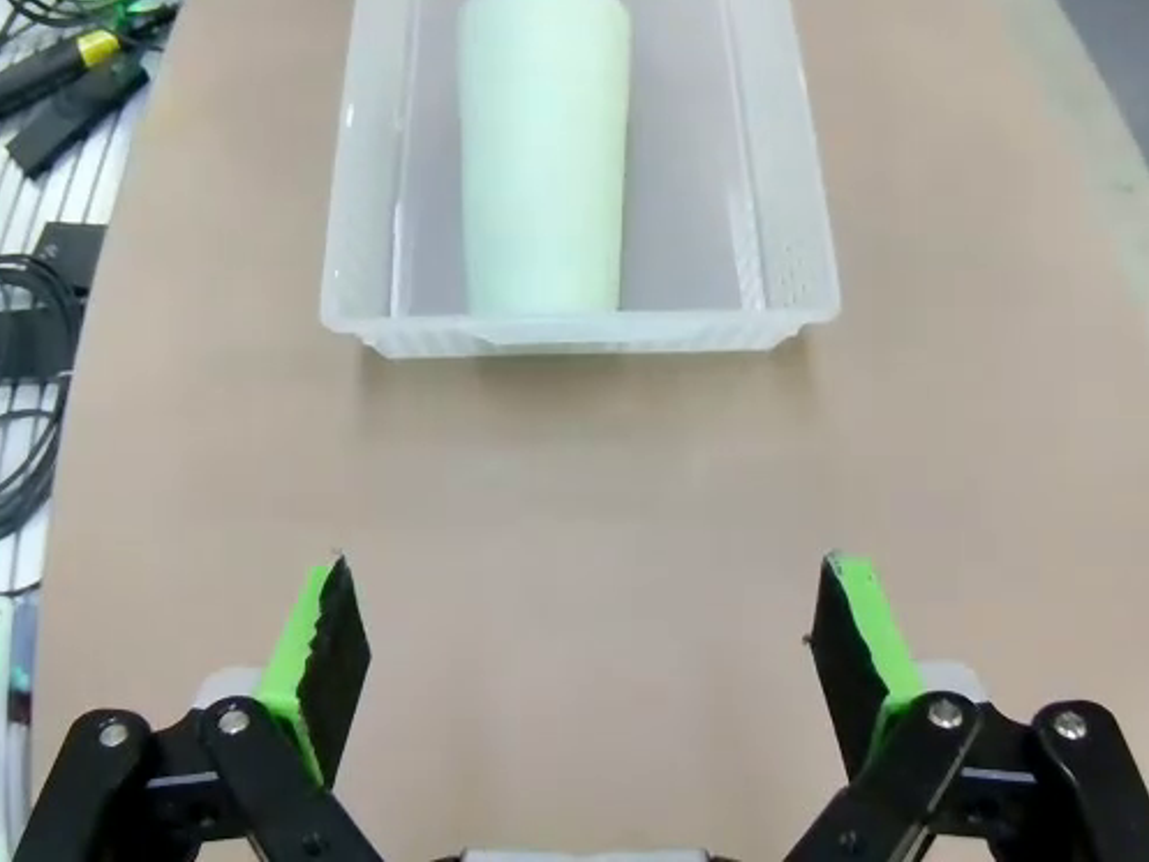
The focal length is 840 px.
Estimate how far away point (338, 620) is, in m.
0.132
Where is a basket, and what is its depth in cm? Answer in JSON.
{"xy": [729, 255], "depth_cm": 43.1}
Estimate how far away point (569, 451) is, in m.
0.380
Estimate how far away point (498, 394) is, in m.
0.392
